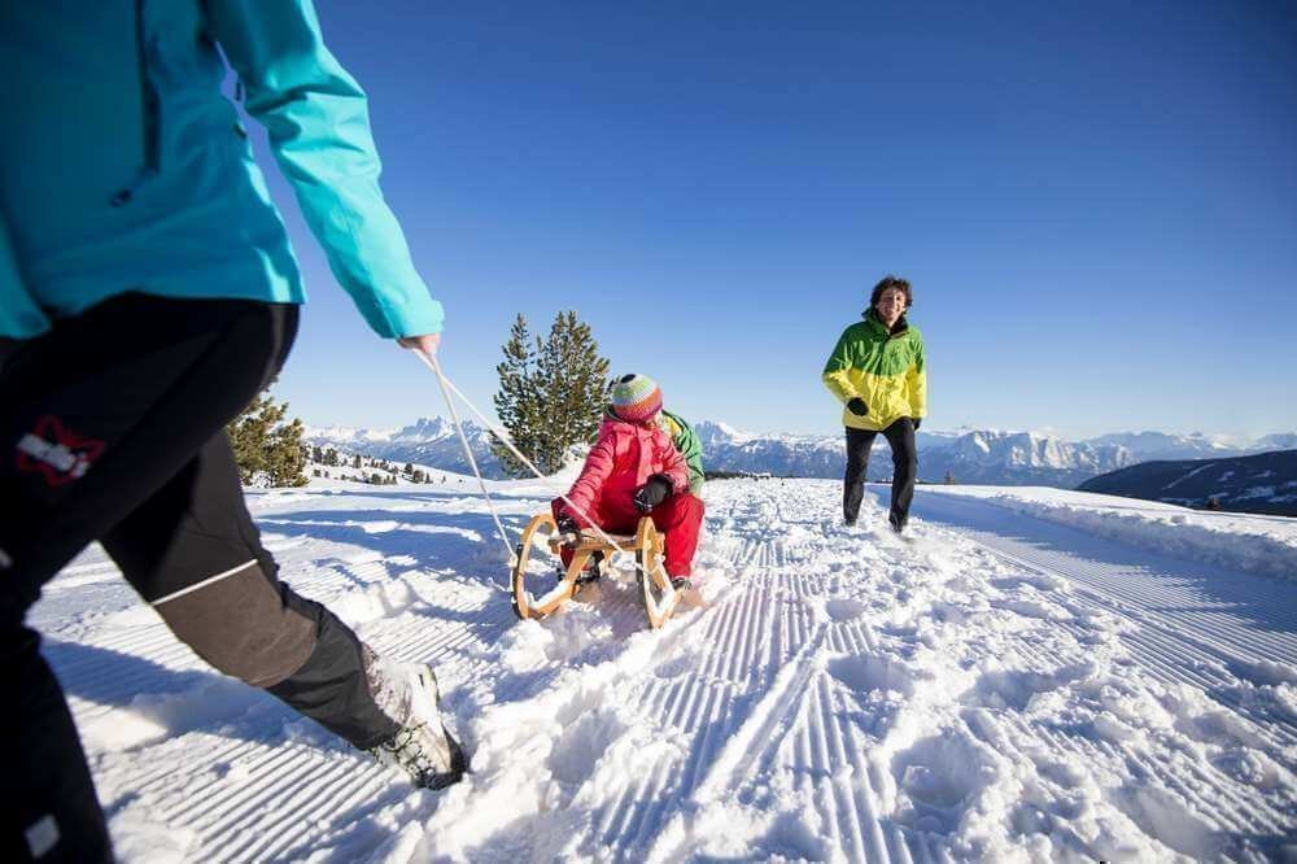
[INFO] the black trousers located at (899, 470) width (real) (cm): 47
[INFO] sensor-to-black trousers located at (899, 470) distance (cm): 429
